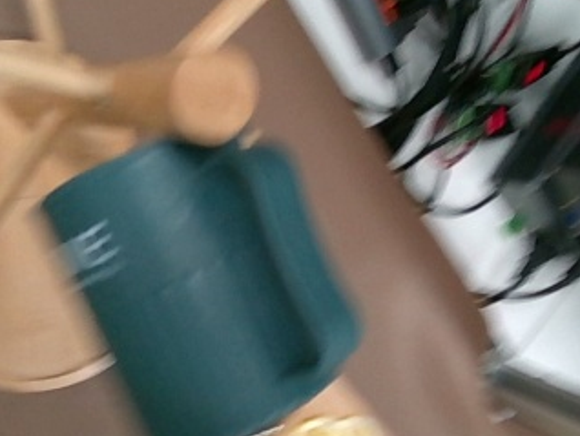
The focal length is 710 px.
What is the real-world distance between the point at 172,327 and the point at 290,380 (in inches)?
1.62

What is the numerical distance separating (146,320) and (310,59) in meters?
0.35

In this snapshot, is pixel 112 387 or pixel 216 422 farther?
pixel 112 387

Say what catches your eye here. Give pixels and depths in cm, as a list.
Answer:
- cup (199, 292): 22.1 cm

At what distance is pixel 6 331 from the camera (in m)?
0.45

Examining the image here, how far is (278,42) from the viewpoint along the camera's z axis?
525 mm

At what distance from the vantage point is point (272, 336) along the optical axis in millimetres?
220

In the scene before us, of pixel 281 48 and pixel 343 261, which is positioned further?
pixel 343 261

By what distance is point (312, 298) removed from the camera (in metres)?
0.21

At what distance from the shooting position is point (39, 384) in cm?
45.9

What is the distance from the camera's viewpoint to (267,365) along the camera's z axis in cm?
22.1

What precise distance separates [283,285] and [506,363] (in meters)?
0.53

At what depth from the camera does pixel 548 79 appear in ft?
2.24

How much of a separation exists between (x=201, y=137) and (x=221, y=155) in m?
0.02

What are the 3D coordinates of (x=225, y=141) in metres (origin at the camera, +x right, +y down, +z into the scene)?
(-0.018, -0.021, 0.200)

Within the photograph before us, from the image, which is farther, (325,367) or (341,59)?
(341,59)

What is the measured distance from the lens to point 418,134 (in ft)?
1.97

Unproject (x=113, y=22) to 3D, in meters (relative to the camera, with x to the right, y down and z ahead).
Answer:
(-0.111, -0.123, 0.466)
